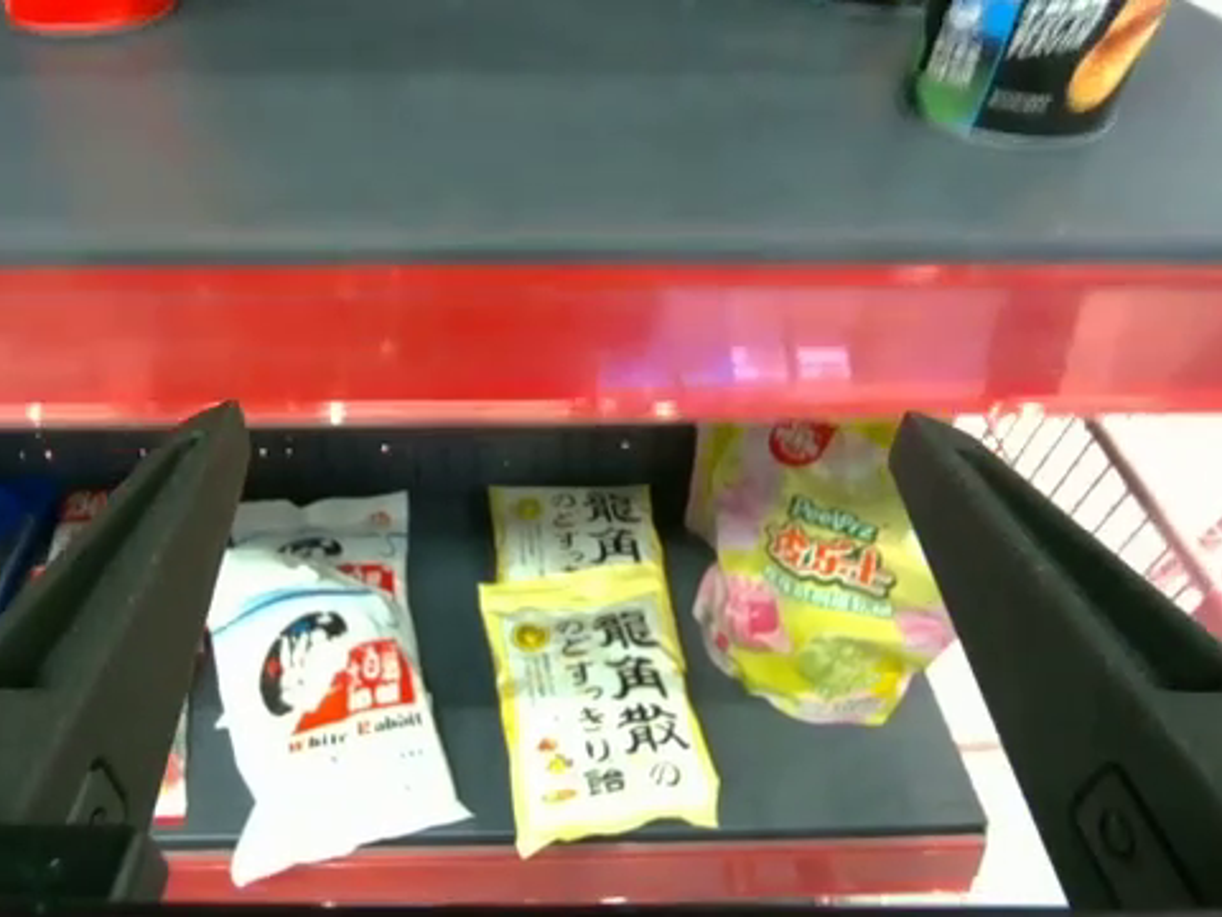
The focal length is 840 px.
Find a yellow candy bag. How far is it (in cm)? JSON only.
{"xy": [612, 773], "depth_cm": 48.8}
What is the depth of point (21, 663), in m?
0.083
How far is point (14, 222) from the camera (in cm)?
21.4
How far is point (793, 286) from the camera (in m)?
0.209
